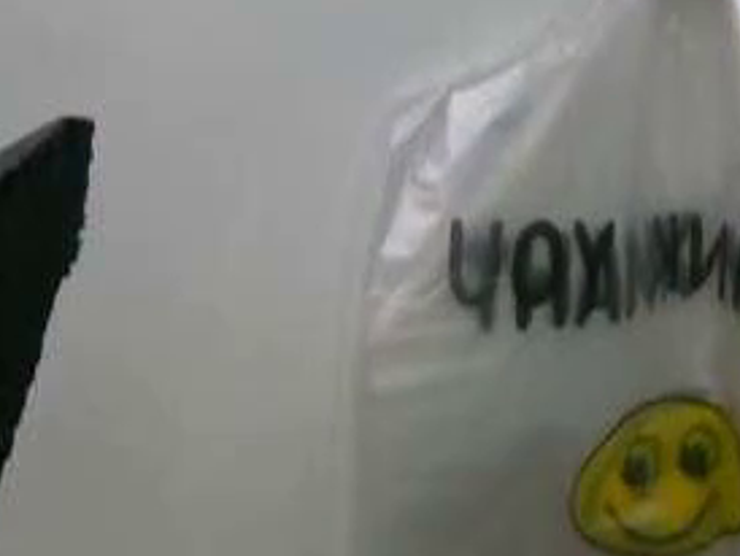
How much distance separates the camera from the spot at (298,122)? Tell me briefly.

About 37.9 centimetres.

How far into the scene is the spot at (492,298), counting from the camera? Tell me briefly.

39.3 centimetres or so.

Now find how far the spot at (357,336) is from the spot at (330,443). Tell me briefly.

Somewhere around 4.0 centimetres.

Q: distance between the spot at (114,255) and the spot at (244,344)? Tell me briefly.

About 6.3 centimetres.

Distance from the spot at (492,298) to the spot at (338,554)? Tell me briefly.

~11.2 centimetres

Please report the distance between the lens and the spot at (338,554). Tell me briefly.

41.1 centimetres, roughly.

Report the depth value at the spot at (357,336). Tell me briefly.

Looks like 39.1 centimetres.

